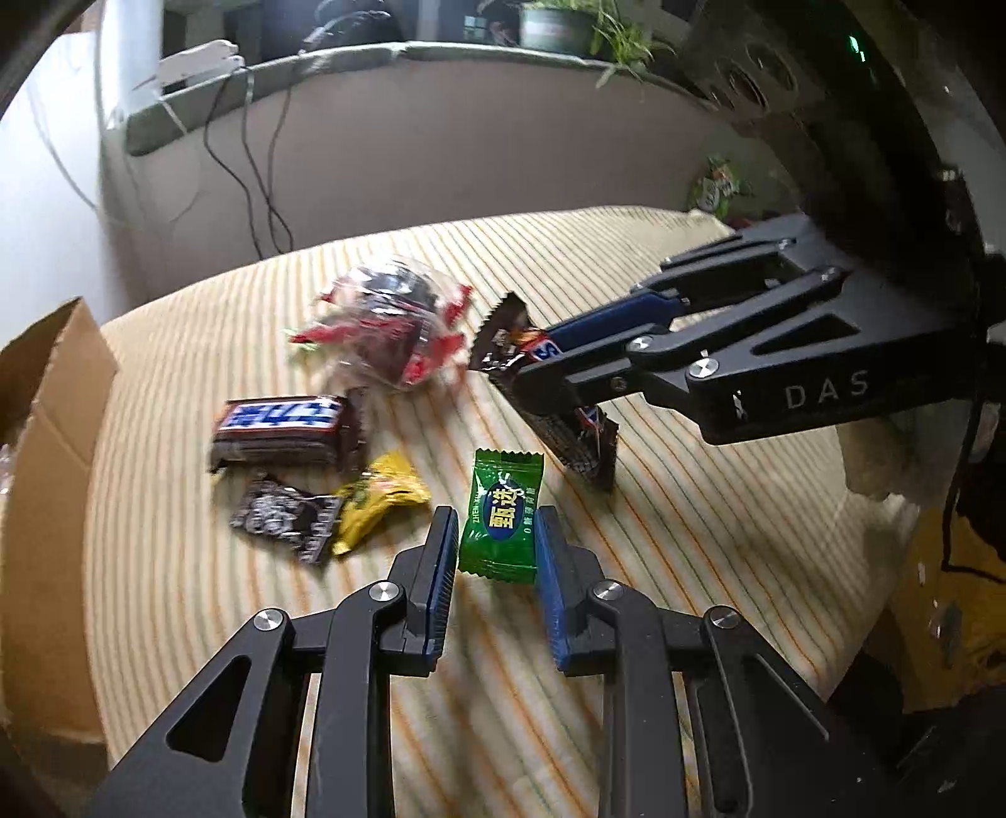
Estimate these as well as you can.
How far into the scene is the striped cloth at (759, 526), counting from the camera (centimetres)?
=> 14.1
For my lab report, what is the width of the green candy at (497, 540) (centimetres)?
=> 1.9
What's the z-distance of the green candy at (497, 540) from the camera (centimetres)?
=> 10.9
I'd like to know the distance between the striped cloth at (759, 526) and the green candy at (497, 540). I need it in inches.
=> 4.9
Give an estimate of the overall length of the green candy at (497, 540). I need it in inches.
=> 1.5
